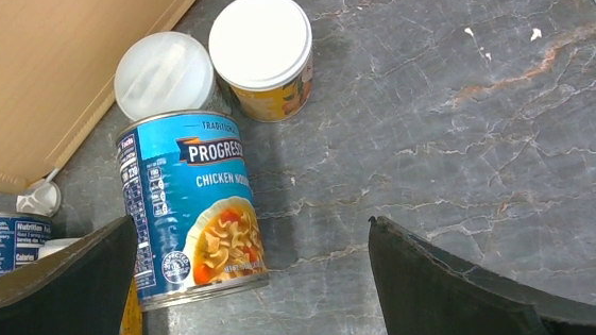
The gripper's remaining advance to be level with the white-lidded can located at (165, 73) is 145 millimeters.
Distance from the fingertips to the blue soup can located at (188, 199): 96 millimeters.
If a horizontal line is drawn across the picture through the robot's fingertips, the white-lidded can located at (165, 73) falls above it.
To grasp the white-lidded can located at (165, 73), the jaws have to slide left.
